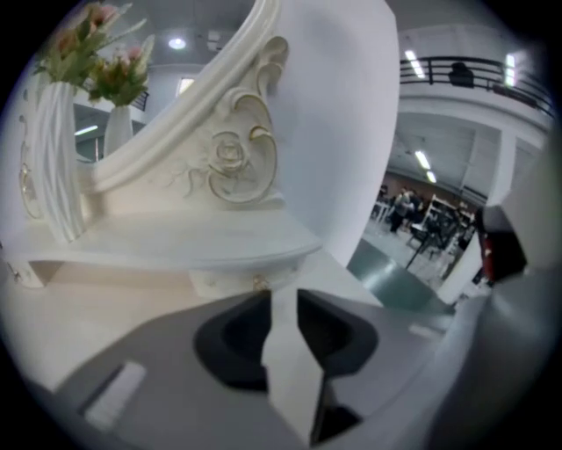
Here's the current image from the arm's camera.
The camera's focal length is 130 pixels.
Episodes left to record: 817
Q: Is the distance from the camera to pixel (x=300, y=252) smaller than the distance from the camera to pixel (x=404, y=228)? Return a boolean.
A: True
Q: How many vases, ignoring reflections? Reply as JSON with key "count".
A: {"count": 1}
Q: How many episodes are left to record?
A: 817 episodes
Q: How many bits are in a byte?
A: Eight bits
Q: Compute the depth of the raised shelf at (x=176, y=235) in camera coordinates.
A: Depth: 140 millimeters.
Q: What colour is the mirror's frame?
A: Mostly white
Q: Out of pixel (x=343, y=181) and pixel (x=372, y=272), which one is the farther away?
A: It would be pixel (x=372, y=272).
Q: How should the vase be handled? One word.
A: Gently
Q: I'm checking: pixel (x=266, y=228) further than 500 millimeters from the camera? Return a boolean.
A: False
